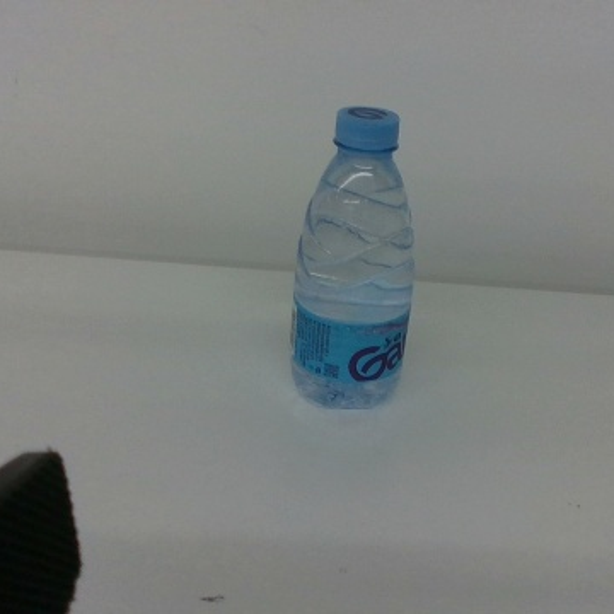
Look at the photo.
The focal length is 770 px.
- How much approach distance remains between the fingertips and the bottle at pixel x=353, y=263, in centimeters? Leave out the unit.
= 27.0
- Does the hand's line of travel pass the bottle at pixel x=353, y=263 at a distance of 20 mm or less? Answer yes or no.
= No.
